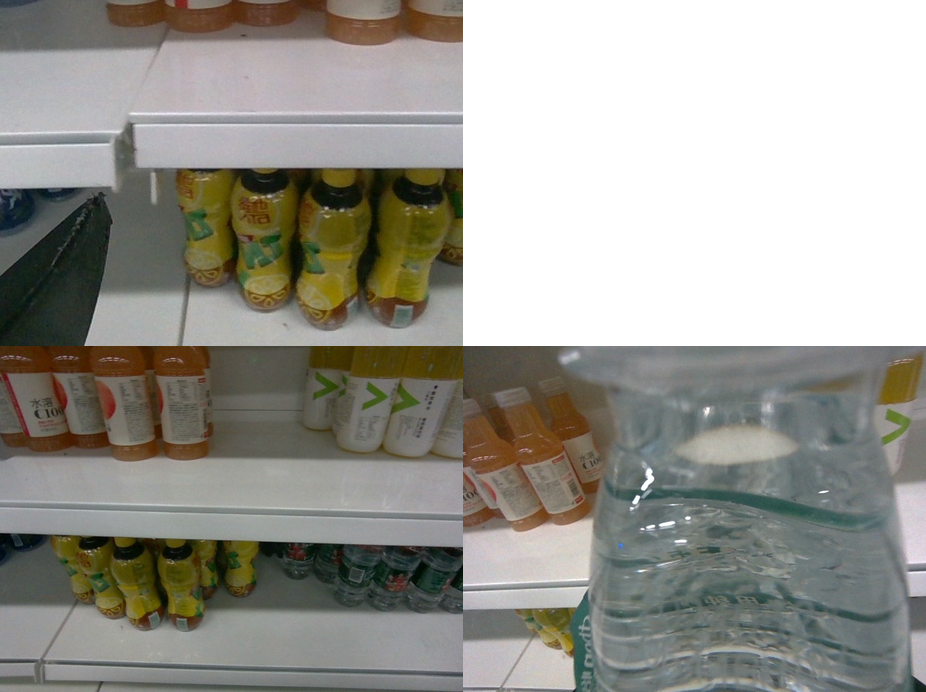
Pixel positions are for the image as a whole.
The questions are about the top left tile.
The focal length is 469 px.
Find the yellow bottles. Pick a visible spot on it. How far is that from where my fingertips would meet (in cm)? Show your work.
Where the fingertips would meet: at (296, 216), depth ≈ 10.0 cm
Yellow bottles: at (327, 240), depth ≈ 42.0 cm
Forward = object depth − fingertip depth = 42.0 − 10.0 = 32.0 cm
Right of the fingertips ≈ 5.6 cm
Down from the fingertips ≈ 9.4 cm
Straight-line distance = √(forward² + right² + down²) = √(32.0² + 5.6² + 9.4²) = 33.8 cm
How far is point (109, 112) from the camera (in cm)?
31.8
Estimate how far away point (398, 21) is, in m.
0.39
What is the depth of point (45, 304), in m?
0.07
